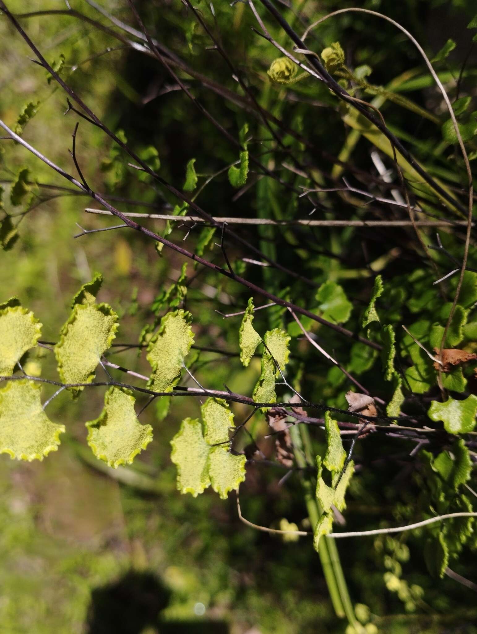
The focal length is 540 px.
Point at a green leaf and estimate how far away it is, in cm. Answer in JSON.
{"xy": [207, 455], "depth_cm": 12.4}
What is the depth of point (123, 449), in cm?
11.4
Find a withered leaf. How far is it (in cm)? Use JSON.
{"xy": [281, 437], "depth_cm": 16.2}
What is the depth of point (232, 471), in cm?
12.1
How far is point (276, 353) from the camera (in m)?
0.12
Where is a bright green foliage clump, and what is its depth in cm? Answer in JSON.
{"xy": [333, 479], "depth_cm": 12.3}
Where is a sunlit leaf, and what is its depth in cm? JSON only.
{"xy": [85, 342], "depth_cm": 11.3}
